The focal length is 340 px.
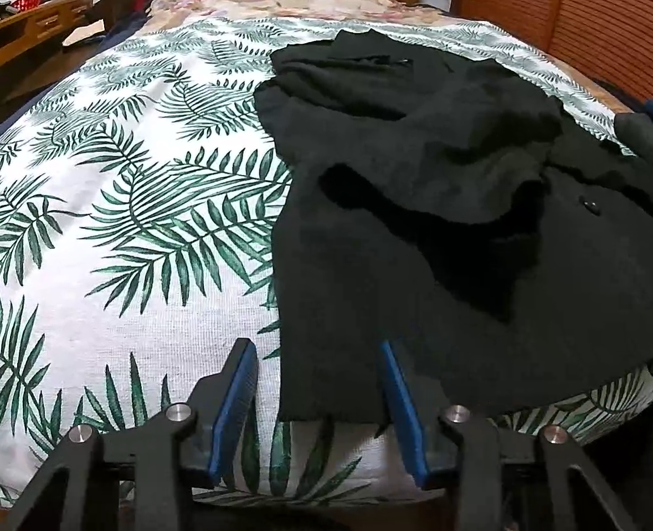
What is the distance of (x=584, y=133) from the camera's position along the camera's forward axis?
0.33m

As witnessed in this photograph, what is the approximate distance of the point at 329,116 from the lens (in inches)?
11.59

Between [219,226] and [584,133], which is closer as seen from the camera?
[219,226]

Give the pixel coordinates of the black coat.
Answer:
(465, 237)

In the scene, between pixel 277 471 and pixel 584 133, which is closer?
pixel 277 471

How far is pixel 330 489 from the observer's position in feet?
0.36

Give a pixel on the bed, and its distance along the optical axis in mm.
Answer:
(77, 237), 159 mm

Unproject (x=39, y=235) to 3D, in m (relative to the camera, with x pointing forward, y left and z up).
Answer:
(0.150, 0.170, 0.018)

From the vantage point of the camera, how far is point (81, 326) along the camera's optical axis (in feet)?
0.39

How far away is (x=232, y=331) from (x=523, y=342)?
125 mm

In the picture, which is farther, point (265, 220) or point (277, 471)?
point (265, 220)

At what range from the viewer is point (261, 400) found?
11.3 cm

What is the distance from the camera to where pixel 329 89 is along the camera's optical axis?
0.32 metres

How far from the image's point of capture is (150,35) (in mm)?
682

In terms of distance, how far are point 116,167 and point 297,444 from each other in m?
0.23

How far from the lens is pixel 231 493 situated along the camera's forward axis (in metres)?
0.11

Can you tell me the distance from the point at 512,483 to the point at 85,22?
1.96m

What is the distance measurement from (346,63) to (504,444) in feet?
1.45

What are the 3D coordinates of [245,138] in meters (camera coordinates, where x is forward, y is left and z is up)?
(0.262, 0.066, 0.104)
